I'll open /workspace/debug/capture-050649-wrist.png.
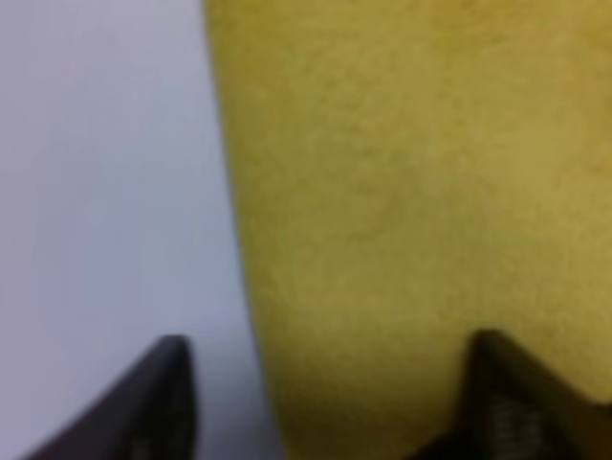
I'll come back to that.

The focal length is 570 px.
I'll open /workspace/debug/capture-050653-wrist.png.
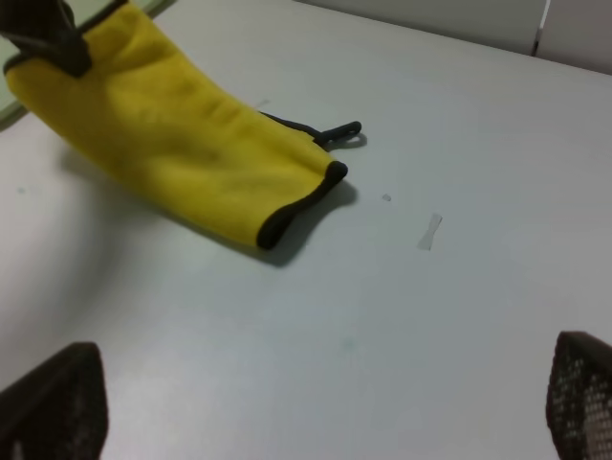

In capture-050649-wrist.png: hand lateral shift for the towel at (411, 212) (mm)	right: 14
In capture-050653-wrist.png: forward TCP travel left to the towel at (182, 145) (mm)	388
